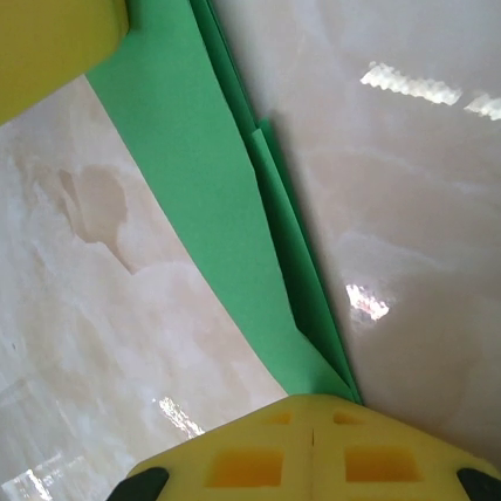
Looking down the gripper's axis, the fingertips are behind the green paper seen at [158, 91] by 29 mm.
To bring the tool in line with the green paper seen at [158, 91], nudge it left.
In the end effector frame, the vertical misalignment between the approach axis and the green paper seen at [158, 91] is 60 mm up.
